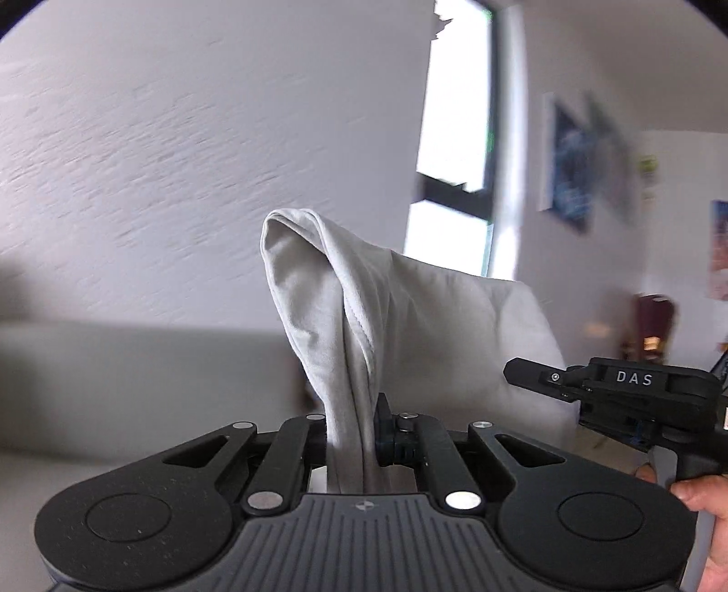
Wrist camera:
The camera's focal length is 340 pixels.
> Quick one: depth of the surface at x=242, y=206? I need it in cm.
75 cm.
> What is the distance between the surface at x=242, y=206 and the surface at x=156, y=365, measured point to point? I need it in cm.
42 cm.
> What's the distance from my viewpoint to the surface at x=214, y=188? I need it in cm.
71 cm.
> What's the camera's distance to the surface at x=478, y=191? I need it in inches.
51 in.
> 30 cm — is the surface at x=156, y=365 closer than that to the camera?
No.
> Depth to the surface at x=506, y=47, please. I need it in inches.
48 in.
